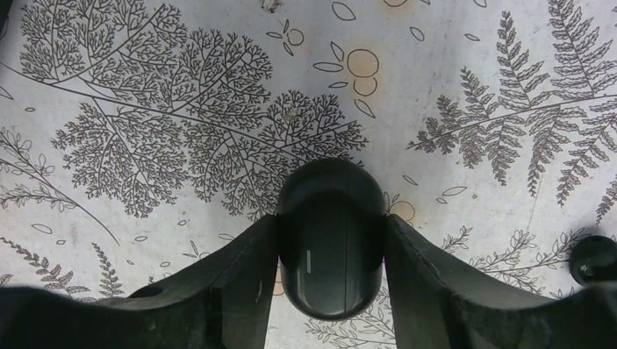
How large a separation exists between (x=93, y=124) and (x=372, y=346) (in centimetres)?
15.5

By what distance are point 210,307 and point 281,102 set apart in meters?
0.085

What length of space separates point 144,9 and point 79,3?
2.2 centimetres

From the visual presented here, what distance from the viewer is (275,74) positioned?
0.444 ft

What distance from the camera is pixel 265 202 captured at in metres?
0.155

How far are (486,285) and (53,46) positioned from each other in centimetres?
15.9

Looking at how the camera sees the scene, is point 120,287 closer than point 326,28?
No

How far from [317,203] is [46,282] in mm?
143

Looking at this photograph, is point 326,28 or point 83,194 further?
point 83,194

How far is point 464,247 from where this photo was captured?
15.4 cm

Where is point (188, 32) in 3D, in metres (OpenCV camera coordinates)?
(-0.041, -0.049, 0.133)

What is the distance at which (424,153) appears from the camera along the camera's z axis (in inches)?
5.52

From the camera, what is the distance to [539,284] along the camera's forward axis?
6.17 inches

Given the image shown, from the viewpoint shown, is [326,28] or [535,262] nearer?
[326,28]

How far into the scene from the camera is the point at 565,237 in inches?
5.78

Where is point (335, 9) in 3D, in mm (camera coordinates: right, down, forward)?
(9, -55, 125)

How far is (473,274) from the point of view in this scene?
3.33 inches

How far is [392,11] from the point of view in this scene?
0.123m

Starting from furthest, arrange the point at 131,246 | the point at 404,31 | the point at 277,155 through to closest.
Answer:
1. the point at 131,246
2. the point at 277,155
3. the point at 404,31

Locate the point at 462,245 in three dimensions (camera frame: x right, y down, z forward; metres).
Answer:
(0.064, 0.029, 0.153)

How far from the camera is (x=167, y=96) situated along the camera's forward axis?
0.468ft

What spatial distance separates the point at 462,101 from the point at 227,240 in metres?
0.109

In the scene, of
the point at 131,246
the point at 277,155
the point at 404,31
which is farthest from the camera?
the point at 131,246
